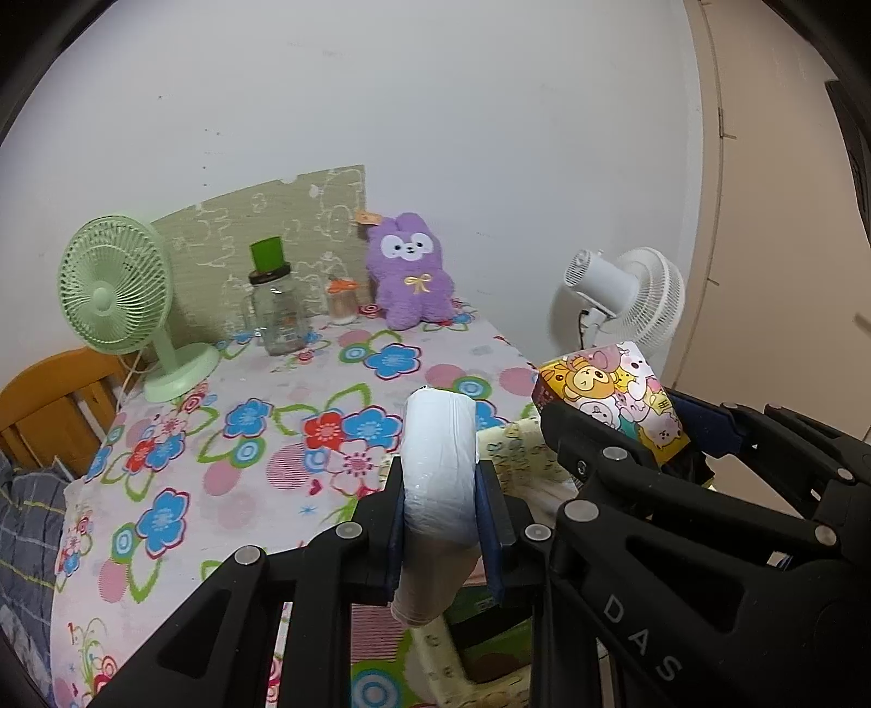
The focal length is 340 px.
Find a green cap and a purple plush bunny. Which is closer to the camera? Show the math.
Green cap: pixel (267, 251), depth ≈ 42.9 cm
Purple plush bunny: pixel (403, 259), depth ≈ 53.0 cm
Compare the depths: 42.9 < 53.0
Answer: green cap
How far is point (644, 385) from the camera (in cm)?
11.7
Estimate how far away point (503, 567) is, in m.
0.07
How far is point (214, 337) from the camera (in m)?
0.58
